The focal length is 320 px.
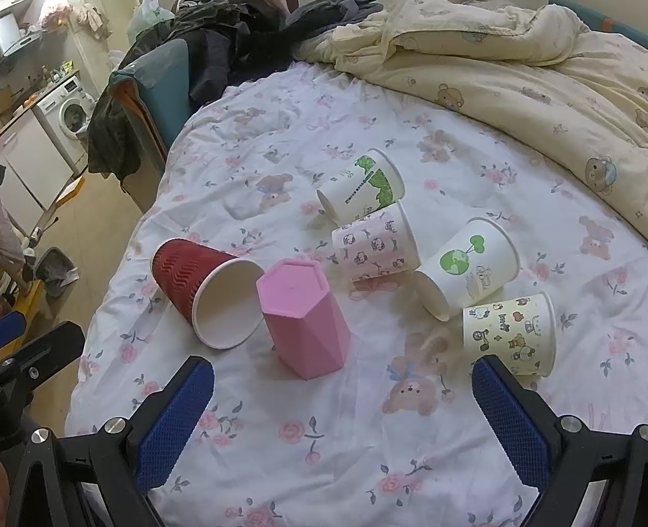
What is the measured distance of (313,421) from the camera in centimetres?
23.5

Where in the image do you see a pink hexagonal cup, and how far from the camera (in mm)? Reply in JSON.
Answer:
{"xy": [304, 320], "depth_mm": 199}

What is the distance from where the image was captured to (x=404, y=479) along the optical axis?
0.597 feet

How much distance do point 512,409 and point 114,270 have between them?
145.2cm

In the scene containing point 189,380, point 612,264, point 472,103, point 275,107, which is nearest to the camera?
point 189,380

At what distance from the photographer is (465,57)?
449mm

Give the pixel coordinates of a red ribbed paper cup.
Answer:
[204, 287]

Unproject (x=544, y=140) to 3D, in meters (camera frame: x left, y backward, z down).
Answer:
(-0.310, -0.344, -0.178)

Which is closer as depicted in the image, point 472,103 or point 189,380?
point 189,380

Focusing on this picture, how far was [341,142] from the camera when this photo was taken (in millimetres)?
484

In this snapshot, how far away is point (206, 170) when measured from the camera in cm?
49.1

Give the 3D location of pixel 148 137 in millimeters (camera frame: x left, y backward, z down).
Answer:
(366, -544, -260)

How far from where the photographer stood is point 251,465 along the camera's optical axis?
21.2 centimetres

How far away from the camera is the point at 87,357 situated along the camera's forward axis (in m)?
0.27

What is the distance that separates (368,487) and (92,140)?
1052mm

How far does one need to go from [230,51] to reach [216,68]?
120mm

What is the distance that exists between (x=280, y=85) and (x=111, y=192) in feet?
5.05

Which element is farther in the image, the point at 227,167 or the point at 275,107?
the point at 275,107

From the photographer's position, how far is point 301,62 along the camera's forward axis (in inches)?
32.73
